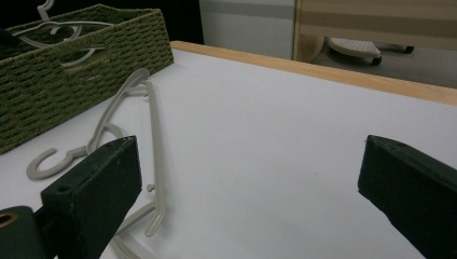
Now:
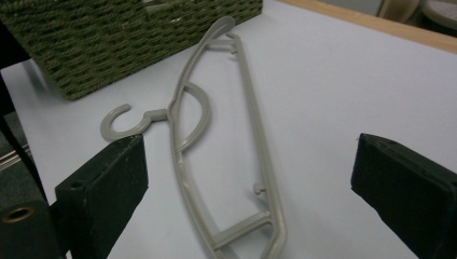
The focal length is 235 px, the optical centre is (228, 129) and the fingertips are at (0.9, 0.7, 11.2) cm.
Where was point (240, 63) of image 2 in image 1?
[150, 102]
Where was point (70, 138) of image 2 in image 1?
out of view
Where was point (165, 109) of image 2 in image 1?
[85, 146]
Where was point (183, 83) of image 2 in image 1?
[103, 124]
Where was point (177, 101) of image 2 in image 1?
[96, 139]
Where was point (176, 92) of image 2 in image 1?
[95, 132]
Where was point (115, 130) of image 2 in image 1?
[41, 169]
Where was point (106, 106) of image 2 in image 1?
[33, 153]
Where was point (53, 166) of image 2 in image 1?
out of view
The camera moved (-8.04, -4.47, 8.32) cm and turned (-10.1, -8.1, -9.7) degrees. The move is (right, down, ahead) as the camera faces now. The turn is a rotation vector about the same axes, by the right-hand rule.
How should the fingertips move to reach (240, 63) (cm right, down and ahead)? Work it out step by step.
Same point in image 1: (150, 102)
Lens distortion: small
Without the rotation = (150, 102) rotated by (10.1, 8.1, 9.7) degrees = (192, 50)
Shift in x = 192 - 240 = -48 px
Pixels from centre = 192 - 228 = -36 px
Depth = (focal length × move right - pixels from centre × move ahead) / shift = (235 × (-8.04) - (-36) × 8.32) / (-48) = (-1889.4 - (-299.52)) / (-48) = -1589.88 / (-48) = 33.1 cm
Right of the camera = (x - centre x) × depth / focal length = (240 - 228) × 33.1 / 235 = 1.7 cm
Down from the camera = (y - centre y) × depth / focal length = (63 - 129) × 33.1 / 235 = -9.3 cm
From the fingertips = (right, down, depth) - fingertips = (1.7, -9.3, 33.1) - (0.9, 0.7, 11.2) = (0.8, -10.0, 21.9) cm
Between the fingers? no
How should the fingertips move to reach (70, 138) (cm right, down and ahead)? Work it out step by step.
Same point in image 1: out of view, so can't triangulate
Depth ≈ 27.2 cm
Right of the camera = (x - centre x) × depth / focal length = (70 - 228) × 27.2 / 235 = -18.3 cm
Down from the camera = (y - centre y) × depth / focal length = (138 - 129) × 27.2 / 235 = 1.0 cm
From the fingertips = (right, down, depth) - fingertips = (-18.3, 1.0, 27.2) - (0.9, 0.7, 11.2) = (-19.2, 0.3, 16.0) cm
Between the fingers? no
